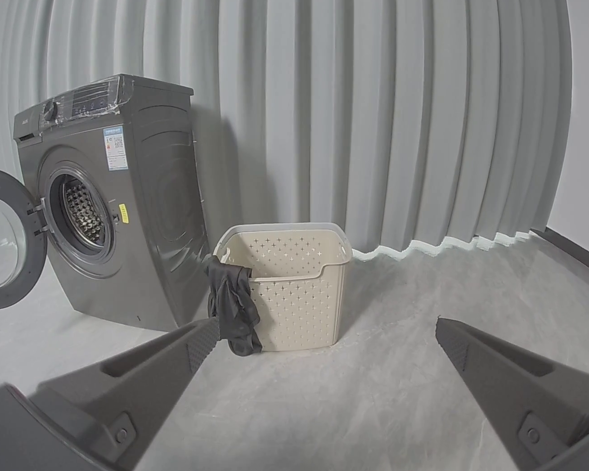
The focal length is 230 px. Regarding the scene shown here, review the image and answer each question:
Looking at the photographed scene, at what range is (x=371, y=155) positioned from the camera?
3.304 feet

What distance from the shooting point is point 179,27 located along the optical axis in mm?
784

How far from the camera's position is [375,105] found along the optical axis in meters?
0.90

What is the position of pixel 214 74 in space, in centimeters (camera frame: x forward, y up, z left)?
(89.4, 71.6, 38.5)

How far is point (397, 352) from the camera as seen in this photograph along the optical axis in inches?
27.86

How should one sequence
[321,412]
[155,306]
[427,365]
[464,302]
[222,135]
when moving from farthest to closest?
1. [222,135]
2. [464,302]
3. [155,306]
4. [427,365]
5. [321,412]

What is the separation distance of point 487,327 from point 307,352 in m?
0.70

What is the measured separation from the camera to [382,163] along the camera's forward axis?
1.03m

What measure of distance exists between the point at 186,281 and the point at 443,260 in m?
1.26

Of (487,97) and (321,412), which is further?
(487,97)

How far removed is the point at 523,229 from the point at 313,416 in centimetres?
175.2

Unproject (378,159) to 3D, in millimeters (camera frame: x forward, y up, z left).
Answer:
(1012, 355, -392)

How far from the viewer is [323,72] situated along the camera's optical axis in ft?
2.78

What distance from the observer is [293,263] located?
878mm

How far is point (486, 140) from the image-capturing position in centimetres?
91.4

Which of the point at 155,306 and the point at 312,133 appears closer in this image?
the point at 155,306

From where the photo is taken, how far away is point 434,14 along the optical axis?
0.67 metres

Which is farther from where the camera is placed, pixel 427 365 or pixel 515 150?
pixel 515 150

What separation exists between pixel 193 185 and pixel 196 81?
466mm

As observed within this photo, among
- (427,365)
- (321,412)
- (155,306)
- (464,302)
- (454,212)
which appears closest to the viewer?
(321,412)

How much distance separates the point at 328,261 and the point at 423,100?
84.2 centimetres

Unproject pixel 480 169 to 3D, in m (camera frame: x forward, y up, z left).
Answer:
(0.998, 0.336, -1.014)

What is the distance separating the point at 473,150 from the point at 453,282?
708mm
